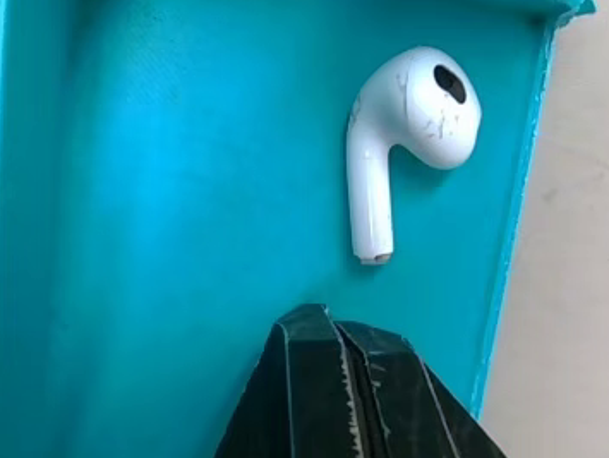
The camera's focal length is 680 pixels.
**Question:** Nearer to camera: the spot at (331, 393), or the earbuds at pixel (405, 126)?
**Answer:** The spot at (331, 393).

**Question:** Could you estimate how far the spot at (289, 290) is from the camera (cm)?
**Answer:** About 10.5 cm.

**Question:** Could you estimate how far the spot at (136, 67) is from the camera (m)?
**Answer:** About 0.099 m.

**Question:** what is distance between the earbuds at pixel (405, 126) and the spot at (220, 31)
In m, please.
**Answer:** About 0.030 m.

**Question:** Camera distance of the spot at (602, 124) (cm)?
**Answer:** About 11.0 cm.

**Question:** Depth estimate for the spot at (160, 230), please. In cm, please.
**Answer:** About 10.2 cm.

